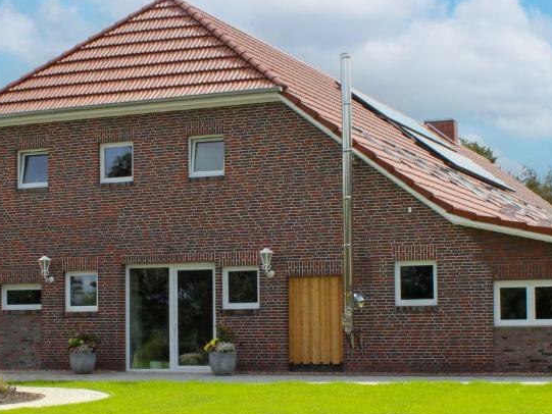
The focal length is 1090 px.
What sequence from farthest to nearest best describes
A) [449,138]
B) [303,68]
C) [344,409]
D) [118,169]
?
[449,138], [303,68], [118,169], [344,409]

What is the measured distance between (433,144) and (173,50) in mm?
7790

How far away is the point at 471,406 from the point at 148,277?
34.4ft

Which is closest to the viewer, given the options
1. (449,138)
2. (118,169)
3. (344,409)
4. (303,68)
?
(344,409)

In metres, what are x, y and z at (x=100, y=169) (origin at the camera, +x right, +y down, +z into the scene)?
(-3.86, -0.82, 23.83)

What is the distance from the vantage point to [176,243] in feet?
75.0

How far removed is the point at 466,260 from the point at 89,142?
28.5 ft

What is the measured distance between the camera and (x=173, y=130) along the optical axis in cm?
2325

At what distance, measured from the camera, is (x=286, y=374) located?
2158cm

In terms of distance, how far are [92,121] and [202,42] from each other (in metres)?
3.14

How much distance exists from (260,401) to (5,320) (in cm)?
1069

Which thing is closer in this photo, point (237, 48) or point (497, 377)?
point (497, 377)

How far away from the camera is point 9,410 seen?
1468cm

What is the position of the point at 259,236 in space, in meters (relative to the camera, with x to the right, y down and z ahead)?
(-0.33, 0.59, 22.22)

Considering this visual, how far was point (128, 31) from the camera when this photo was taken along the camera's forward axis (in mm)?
26364

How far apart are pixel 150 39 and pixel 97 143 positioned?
3240mm

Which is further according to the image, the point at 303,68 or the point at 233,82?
the point at 303,68

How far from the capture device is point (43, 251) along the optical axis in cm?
2400

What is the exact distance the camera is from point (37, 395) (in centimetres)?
1728

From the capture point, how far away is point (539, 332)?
2048 cm

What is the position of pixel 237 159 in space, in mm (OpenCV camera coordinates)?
(-805, -981, 22631)

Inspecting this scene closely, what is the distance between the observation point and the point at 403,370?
69.4 feet
